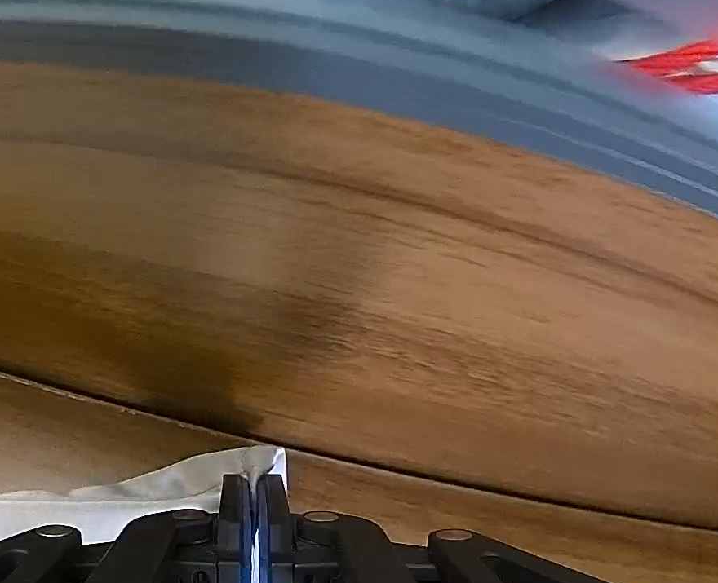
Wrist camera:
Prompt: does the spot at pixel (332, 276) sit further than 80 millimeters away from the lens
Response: yes

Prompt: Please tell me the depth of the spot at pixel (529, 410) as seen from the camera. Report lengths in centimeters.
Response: about 16.5 centimeters

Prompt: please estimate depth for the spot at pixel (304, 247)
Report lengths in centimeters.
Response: about 13.4 centimeters

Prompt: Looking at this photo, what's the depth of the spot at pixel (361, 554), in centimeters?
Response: about 8.7 centimeters

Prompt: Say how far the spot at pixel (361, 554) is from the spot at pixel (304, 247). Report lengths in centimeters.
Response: about 6.9 centimeters

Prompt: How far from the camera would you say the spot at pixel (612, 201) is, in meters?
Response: about 0.115 meters

